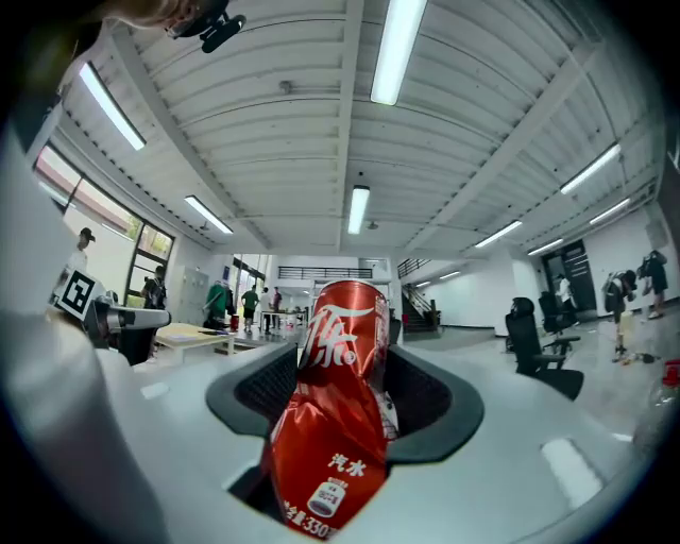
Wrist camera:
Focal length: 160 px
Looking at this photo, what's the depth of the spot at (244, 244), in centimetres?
395.8
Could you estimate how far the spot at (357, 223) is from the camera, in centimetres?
251.6
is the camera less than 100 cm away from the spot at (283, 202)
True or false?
false
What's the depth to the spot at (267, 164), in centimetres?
173.2
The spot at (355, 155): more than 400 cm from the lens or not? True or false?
false
